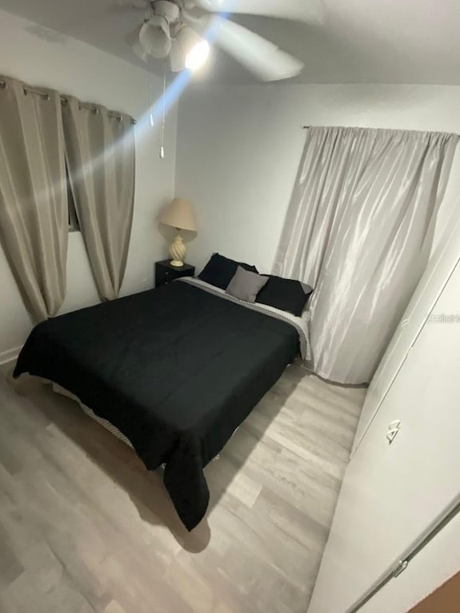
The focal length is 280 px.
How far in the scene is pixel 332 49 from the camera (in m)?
1.69

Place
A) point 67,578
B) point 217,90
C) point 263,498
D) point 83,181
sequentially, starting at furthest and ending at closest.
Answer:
point 217,90
point 83,181
point 263,498
point 67,578

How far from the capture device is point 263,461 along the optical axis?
5.73 ft

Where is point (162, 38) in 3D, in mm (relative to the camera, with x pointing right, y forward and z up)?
(-296, 1288, 1168)

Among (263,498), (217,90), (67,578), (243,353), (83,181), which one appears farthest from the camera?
(217,90)

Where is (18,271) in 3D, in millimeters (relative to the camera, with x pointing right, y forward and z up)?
(-1611, 2129, 260)

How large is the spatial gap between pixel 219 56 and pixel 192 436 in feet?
7.76

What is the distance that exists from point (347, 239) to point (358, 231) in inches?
3.7

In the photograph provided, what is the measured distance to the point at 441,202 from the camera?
2.10 metres

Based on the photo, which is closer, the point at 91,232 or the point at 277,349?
the point at 277,349

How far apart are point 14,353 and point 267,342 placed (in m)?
2.11

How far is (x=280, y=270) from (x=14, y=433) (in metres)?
2.39

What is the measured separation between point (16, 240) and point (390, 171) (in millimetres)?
2772

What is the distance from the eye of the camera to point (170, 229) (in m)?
3.45

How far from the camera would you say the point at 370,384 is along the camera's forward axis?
94.2 inches

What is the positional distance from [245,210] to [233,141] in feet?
2.13

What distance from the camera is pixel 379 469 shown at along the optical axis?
3.29 ft

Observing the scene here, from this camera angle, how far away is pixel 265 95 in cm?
257

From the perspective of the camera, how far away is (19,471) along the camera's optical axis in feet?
4.87

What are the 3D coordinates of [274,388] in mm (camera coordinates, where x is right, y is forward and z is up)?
(373, 2410, -705)

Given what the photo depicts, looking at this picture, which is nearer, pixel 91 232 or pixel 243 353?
pixel 243 353

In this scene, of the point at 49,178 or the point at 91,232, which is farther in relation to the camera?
the point at 91,232

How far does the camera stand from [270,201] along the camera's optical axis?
2769 millimetres
